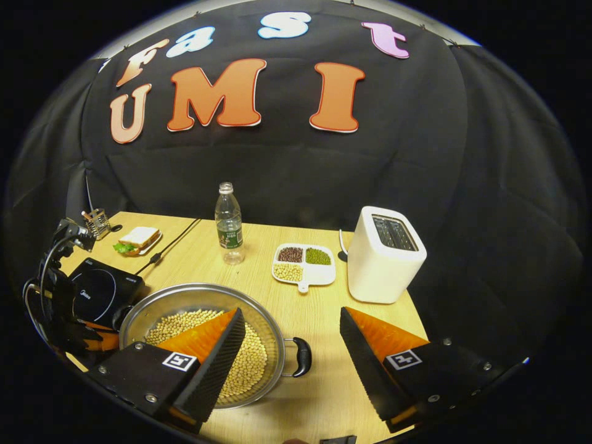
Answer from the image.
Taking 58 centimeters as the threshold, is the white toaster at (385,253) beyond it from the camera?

No.

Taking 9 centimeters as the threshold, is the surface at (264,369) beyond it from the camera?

Yes.

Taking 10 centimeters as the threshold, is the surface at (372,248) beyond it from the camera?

Yes.

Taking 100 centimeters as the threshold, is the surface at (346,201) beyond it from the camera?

No.

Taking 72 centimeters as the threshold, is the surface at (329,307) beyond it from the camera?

No.

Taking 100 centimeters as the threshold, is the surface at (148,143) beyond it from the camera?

No.

